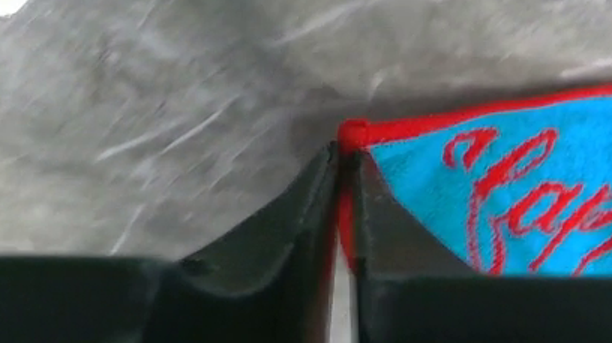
Fingertips to the red hem at (359, 134), what's the distance (centimetres)? No need to be exact.

3 cm

